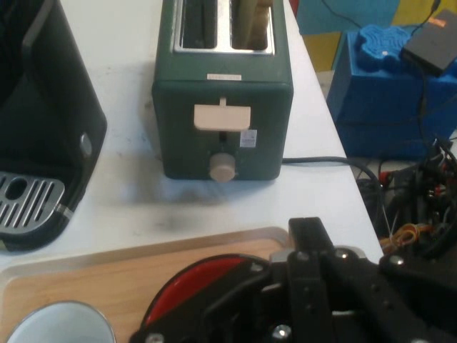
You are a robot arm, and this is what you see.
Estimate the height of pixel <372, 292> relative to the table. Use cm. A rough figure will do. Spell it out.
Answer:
thirty-two centimetres
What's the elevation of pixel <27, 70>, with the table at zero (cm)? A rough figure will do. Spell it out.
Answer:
seventeen centimetres
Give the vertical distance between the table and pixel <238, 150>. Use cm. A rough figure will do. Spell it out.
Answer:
seven centimetres
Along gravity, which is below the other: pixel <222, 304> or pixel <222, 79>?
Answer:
pixel <222, 79>
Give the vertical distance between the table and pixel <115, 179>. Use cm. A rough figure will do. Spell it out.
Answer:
zero centimetres
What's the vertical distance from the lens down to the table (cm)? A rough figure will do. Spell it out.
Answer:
forty-three centimetres
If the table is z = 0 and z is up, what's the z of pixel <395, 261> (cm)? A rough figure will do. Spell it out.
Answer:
thirty centimetres
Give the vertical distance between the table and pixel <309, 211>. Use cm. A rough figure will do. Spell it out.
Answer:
zero centimetres
